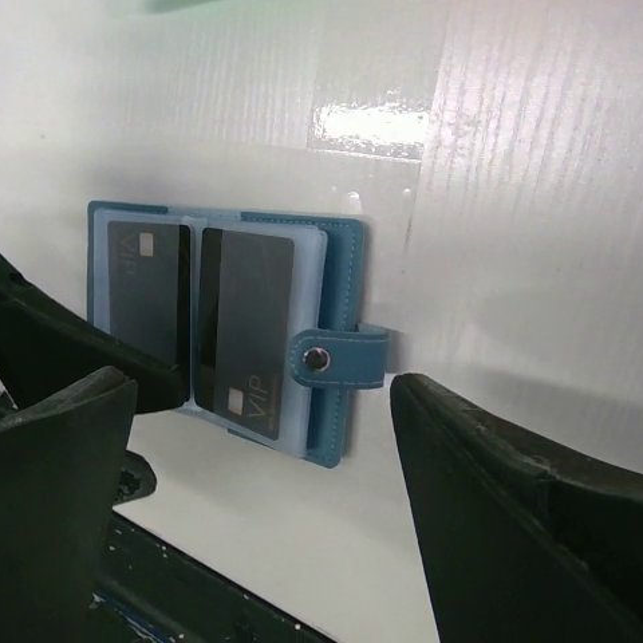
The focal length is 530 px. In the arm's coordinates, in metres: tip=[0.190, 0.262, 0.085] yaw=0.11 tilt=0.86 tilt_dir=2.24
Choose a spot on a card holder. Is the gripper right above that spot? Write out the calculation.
Card holder: at (334, 355)
Going straight down, the gripper lands at: (338, 347)
Error right in the picture ≈ -0.001 m
Error up in the picture ≈ -0.004 m
Picture right, in the arm's axes = (cos(yaw), sin(yaw)) = (cos(0.11), sin(0.11)) = (0.994, 0.110)
Picture up, in the arm's axes = (-sin(yaw), cos(yaw)) = (-0.110, 0.994)
Move = error right × picture right + error up × picture up = -0.001 × (0.994, 0.110) + (-0.004) × (-0.110, 0.994) = (-0.001, -0.004) m
Target = tip + move = (0.190, 0.262) + (-0.001, -0.004) = (0.189, 0.258) m
Distance to move = √((-0.001)² + (-0.004)²) = 0.004 m
Lined up (within 0.02 m)? 0.004 < 0.02, so yes
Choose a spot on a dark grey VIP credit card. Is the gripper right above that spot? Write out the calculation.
Dark grey VIP credit card: at (244, 277)
Going straight down, the gripper lands at: (338, 347)
Error right in the picture ≈ -0.052 m
Error up in the picture ≈ 0.021 m
Picture right, in the arm's axes = (cos(yaw), sin(yaw)) = (cos(0.11), sin(0.11)) = (0.994, 0.110)
Picture up, in the arm's axes = (-sin(yaw), cos(yaw)) = (-0.110, 0.994)
Move = error right × picture right + error up × picture up = -0.052 × (0.994, 0.110) + 0.021 × (-0.110, 0.994) = (-0.054, 0.015) m
Target = tip + move = (0.190, 0.262) + (-0.054, 0.015) = (0.136, 0.277) m
Distance to move = √((-0.054)² + 0.015²) = 0.056 m
Lined up (within 0.02 m)? 0.056 ≥ 0.02, so no
